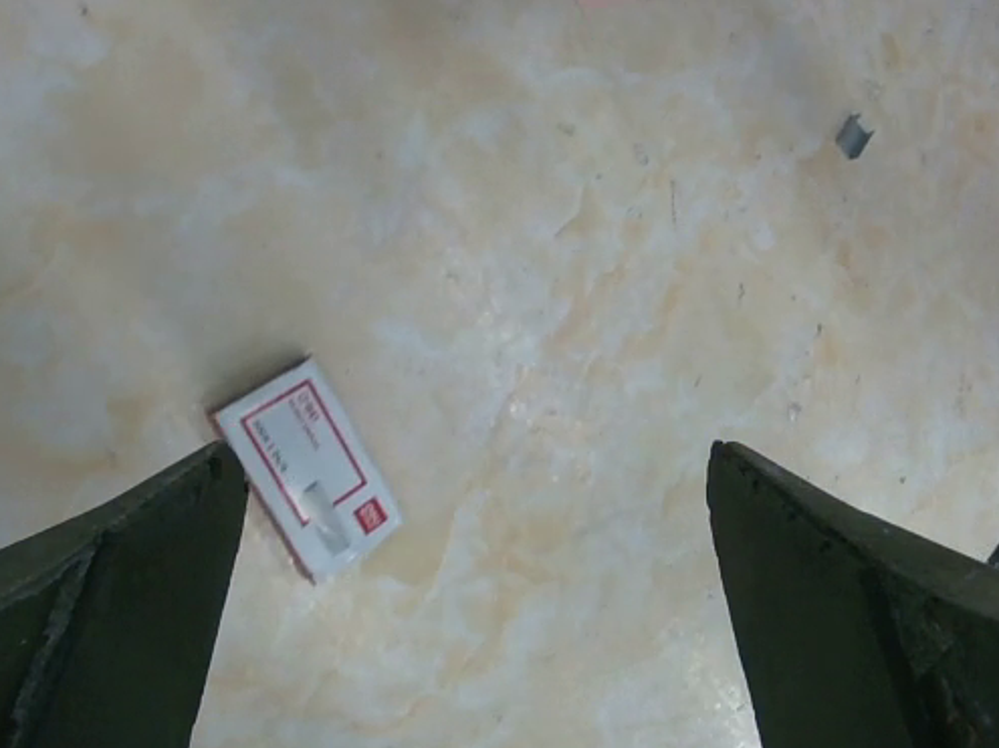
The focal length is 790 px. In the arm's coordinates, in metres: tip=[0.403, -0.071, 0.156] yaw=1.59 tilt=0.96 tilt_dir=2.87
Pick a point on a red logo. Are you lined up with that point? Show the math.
Red logo: pixel (370, 515)
Spot straight below the gripper: (337, 432)
Error right in the picture ~ 0.011 m
Error up in the picture ~ -0.029 m
Picture right, in the arm's axes = (cos(yaw), sin(yaw)) = (cos(1.59), sin(1.59)) = (-0.019, 1.000)
Picture up, in the arm's axes = (-sin(yaw), cos(yaw)) = (-1.000, -0.019)
Move = error right * picture right + error up * picture up = 0.011 * (-0.019, 1.000) + (-0.029) * (-1.000, -0.019) = (0.029, 0.012) m
Goal = tip + move = (0.403, -0.071) + (0.029, 0.012) = (0.432, -0.059) m
Length of the move = sqrt(0.029**2 + 0.012**2) = 0.031 m
Lined up (within 0.02 m)? 0.031 >= 0.02, so no
